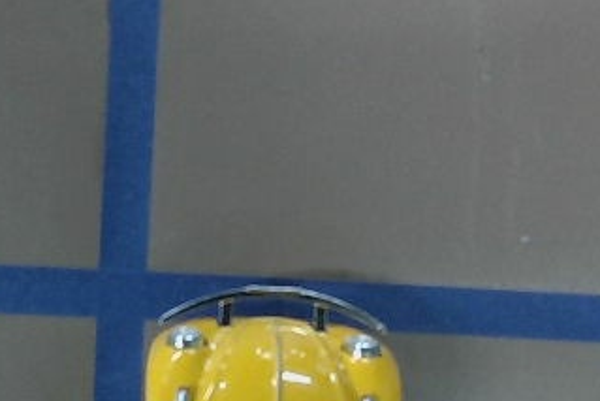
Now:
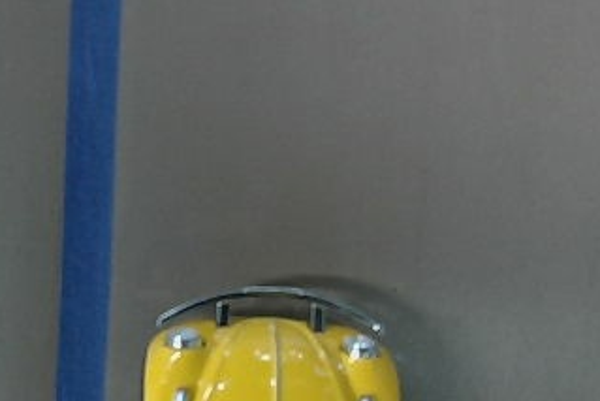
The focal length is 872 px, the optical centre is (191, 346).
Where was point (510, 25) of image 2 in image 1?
out of view
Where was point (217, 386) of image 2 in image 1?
moved
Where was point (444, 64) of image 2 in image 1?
out of view
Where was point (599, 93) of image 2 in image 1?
out of view
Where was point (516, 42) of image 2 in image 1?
out of view
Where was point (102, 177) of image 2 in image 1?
out of view
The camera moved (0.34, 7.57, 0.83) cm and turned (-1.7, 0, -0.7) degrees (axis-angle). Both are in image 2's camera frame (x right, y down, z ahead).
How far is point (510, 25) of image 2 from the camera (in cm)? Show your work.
Match in image 1: out of view, so can't triangulate
Depth ≈ 17.9 cm
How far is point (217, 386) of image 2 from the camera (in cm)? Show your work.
Match in image 1: it moved, so can't triangulate
Depth ≈ 15.1 cm
